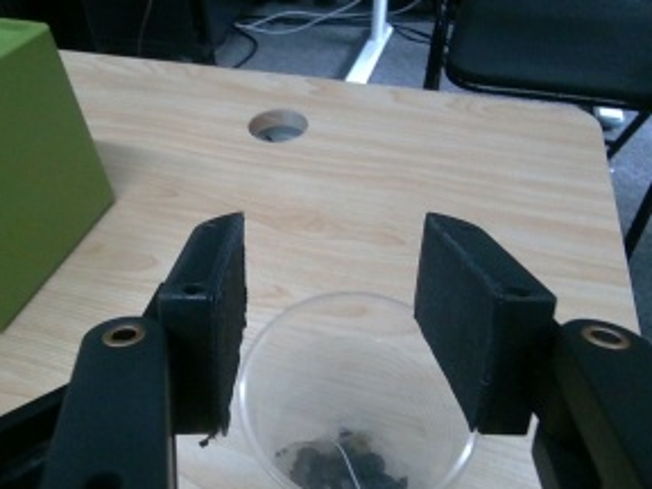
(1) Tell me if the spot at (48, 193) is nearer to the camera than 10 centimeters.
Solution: No.
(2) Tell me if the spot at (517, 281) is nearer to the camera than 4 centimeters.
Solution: No.
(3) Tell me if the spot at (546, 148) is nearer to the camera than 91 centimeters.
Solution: Yes.
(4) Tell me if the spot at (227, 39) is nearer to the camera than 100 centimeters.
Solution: No.
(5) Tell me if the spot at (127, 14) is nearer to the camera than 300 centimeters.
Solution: Yes.
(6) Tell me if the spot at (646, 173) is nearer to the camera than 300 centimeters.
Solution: Yes.
